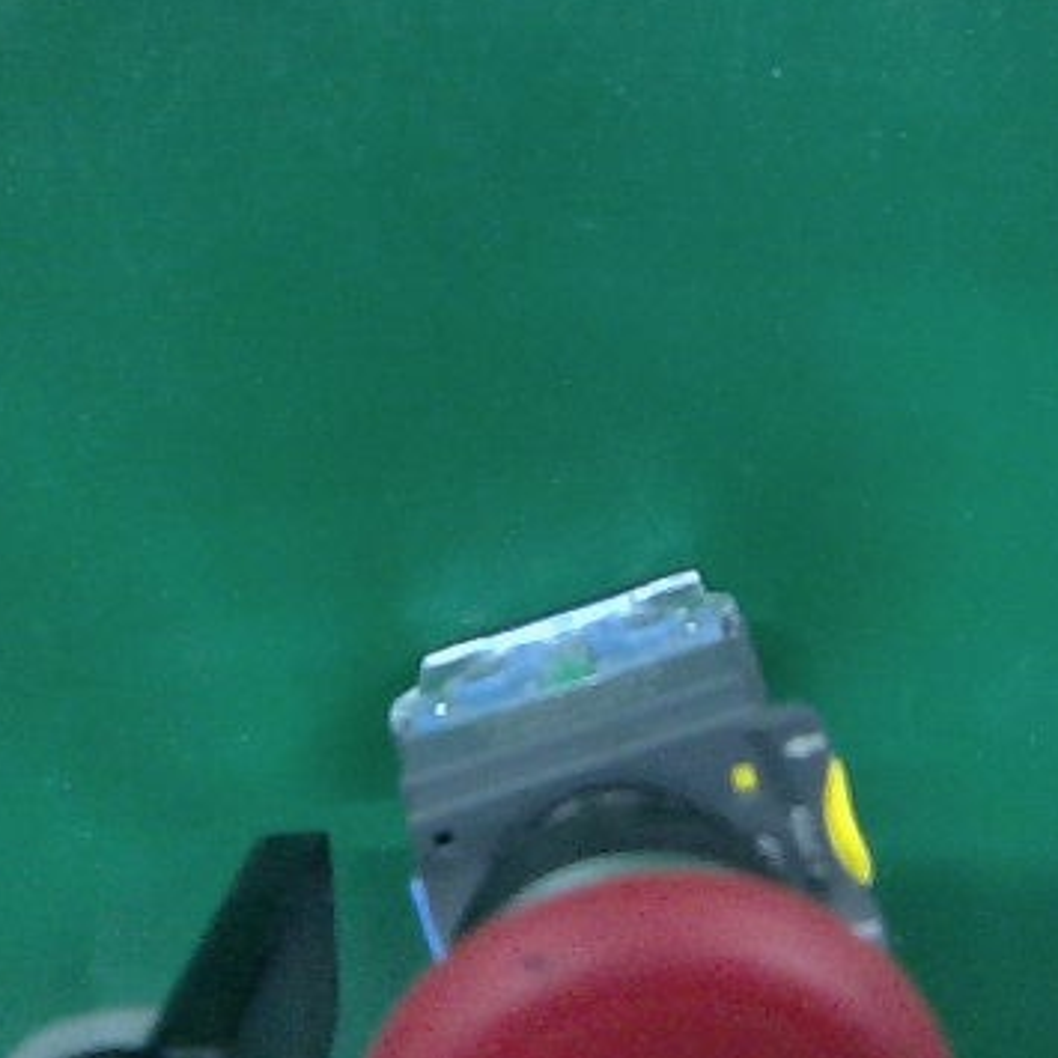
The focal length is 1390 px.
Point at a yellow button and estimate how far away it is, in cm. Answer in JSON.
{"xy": [841, 818], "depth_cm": 14.4}
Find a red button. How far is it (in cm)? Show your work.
Location: (651, 976)
Endpoints: (427, 976), (904, 976)
Apparent size = 904 - 427 = 477 px
Physical size ≈ 4.2 cm
Depth = focal length * physical size / apparent size = 1390 * 4.2 / 477 = 12.2 cm
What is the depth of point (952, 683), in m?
0.156
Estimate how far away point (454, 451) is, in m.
0.148
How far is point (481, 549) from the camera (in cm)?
14.9
